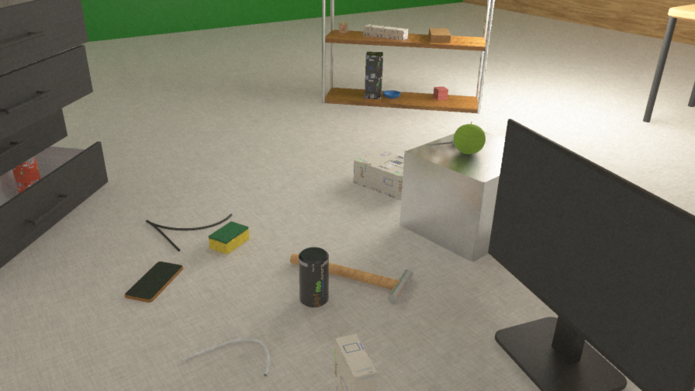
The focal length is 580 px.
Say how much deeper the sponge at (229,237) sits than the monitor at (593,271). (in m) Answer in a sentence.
The extra depth of the sponge at (229,237) over the monitor at (593,271) is 0.46 m.
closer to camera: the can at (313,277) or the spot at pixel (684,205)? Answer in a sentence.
Comparing the can at (313,277) and the spot at pixel (684,205), the smaller distance from the camera belongs to the can at (313,277).
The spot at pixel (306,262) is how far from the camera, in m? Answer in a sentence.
In camera coordinates, the spot at pixel (306,262) has a depth of 1.24 m.
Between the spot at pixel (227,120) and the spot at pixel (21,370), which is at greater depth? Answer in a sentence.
Of the spot at pixel (227,120) and the spot at pixel (21,370), the one sitting further away is the spot at pixel (227,120).
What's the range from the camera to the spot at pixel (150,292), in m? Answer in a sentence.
The z-distance from the camera to the spot at pixel (150,292) is 1.32 m.
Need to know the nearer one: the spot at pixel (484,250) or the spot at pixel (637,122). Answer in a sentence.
Of the spot at pixel (484,250) and the spot at pixel (637,122), the shallower in depth is the spot at pixel (484,250).
